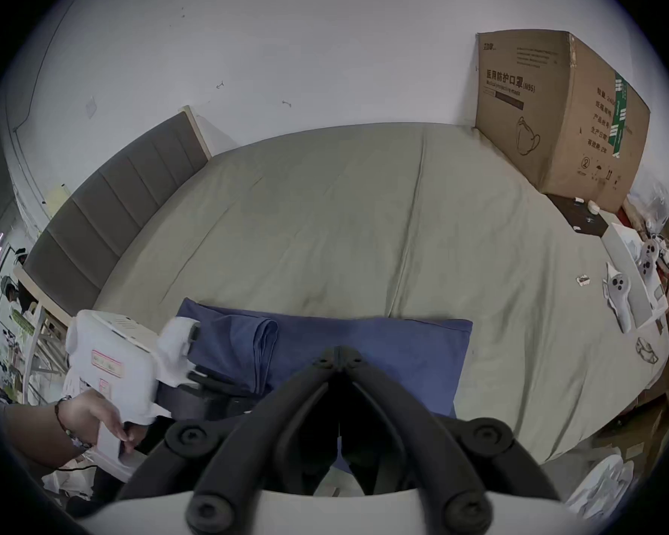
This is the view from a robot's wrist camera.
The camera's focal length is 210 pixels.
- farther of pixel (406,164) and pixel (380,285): Pixel (406,164).
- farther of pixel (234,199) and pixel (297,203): Pixel (234,199).
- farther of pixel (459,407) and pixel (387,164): Pixel (387,164).
